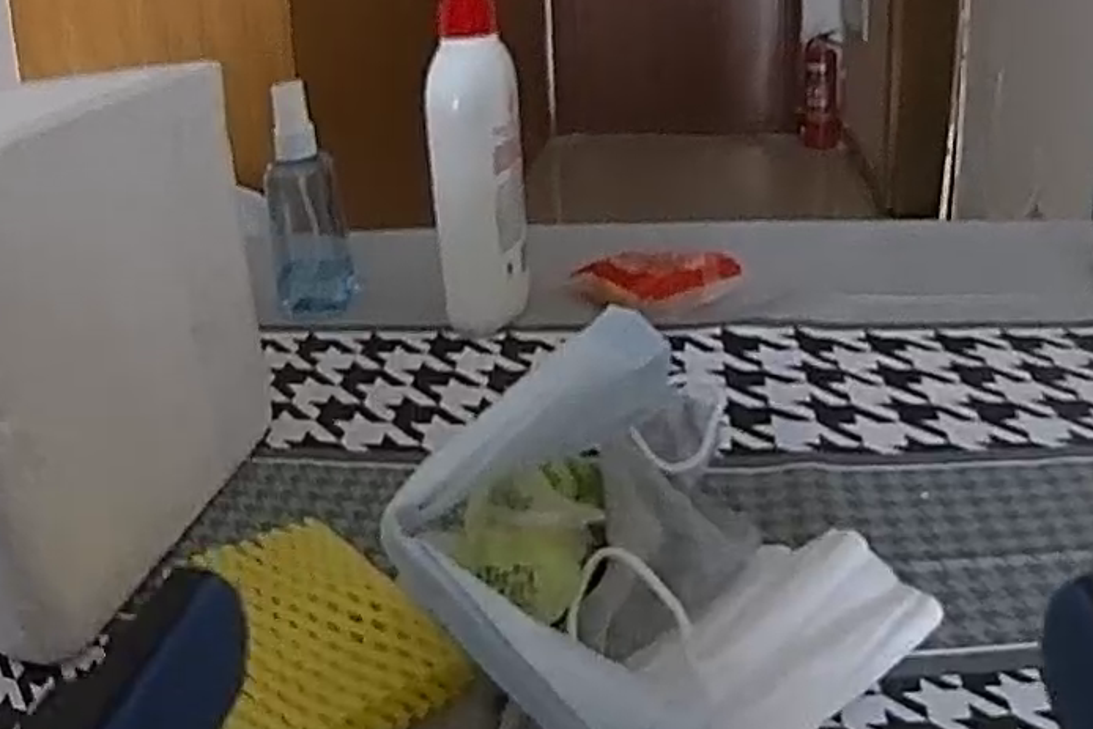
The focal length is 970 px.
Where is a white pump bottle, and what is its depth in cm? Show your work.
Pixel: (474, 159)
Edge pixels: (424, 136), (519, 127)
Size in pixels = sqrt((519 - 424)**2 + (136 - 127)**2) = 95 px
Actual size ~ 4.7 cm
Depth = focal length * actual size / size in pixels = 970 * 4.7 / 95 = 48.0 cm
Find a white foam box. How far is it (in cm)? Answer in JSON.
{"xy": [10, 347], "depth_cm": 22.7}
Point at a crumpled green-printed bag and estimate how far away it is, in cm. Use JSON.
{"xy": [539, 526], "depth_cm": 25.3}
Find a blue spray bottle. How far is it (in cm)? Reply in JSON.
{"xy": [307, 219], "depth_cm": 49.6}
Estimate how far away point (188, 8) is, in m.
1.417
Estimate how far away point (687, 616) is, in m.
0.275
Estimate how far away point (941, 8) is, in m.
2.639
